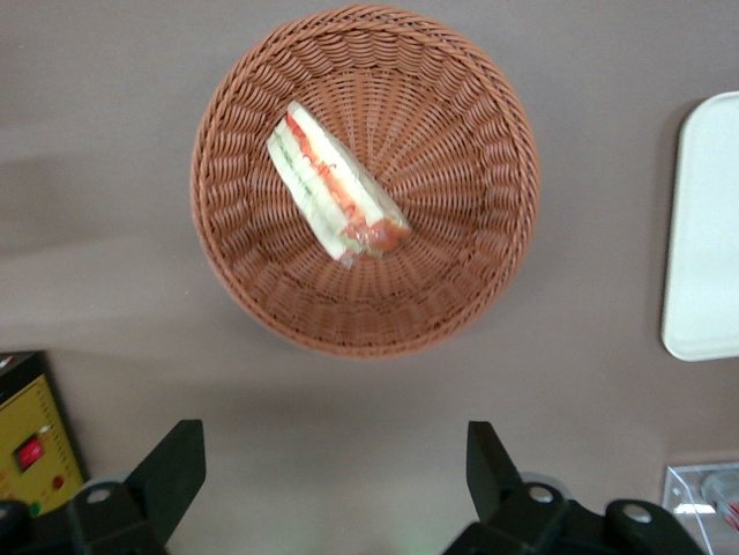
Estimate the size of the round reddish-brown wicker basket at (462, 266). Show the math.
True size ≈ 28.9 cm
Opposite edges: (260, 322), (468, 43)
Size in the image = √((468 - 260)² + (322 - 43)²) = 348 px
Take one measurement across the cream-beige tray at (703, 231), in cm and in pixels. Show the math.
True size ≈ 26.0 cm
Opposite edges: (700, 104), (700, 360)
Size in the image = 360 - 104 = 256 px
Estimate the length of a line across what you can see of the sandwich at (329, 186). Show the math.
True size ≈ 5.5 cm
Opposite edges: (301, 212), (357, 162)
Size in the image = √((357 - 301)² + (212 - 162)²) = 75 px
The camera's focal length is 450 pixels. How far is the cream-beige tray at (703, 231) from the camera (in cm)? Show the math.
Depth = focal length × true size / size in the image = 450 × 26.0 / 256 = 45.7 cm
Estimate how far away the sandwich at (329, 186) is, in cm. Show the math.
Depth = focal length × true size / size in the image = 450 × 5.5 / 75 = 33.0 cm
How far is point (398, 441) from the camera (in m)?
0.521
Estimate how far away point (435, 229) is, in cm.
42.3
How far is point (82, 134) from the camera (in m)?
0.410
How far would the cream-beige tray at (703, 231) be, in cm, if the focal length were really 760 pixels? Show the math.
Depth = focal length × true size / size in the image = 760 × 26.0 / 256 = 77.2 cm
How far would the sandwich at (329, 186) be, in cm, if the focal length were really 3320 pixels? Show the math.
Depth = focal length × true size / size in the image = 3320 × 5.5 / 75 = 243.5 cm
